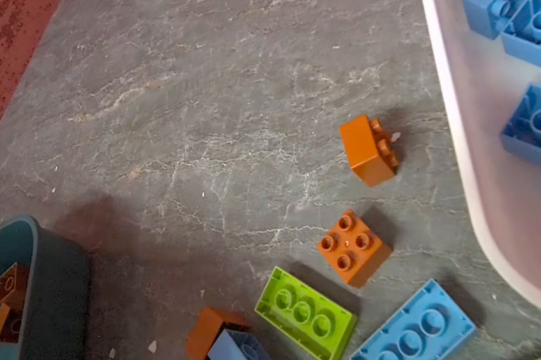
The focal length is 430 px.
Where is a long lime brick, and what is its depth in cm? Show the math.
Pixel: (294, 307)
Edges: (291, 339), (320, 293)
Size in pixels = √((320 - 291)² + (339 - 293)²) = 54 px
Real size ≈ 3.3 cm
Depth = focal length · real size / size in pixels = 430 · 3.3 / 54 = 26.3 cm
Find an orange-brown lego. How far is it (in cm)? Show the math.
Pixel: (354, 248)
Edges: (331, 229), (374, 271)
Size in pixels = √((374 - 331)² + (271 - 229)²) = 60 px
Real size ≈ 3.5 cm
Depth = focal length · real size / size in pixels = 430 · 3.5 / 60 = 25.1 cm
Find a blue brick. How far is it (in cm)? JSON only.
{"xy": [430, 325], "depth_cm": 23.0}
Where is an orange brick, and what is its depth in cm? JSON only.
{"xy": [218, 320], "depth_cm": 27.9}
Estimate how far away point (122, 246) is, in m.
0.41
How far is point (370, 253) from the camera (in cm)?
25.0
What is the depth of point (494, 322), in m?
0.22
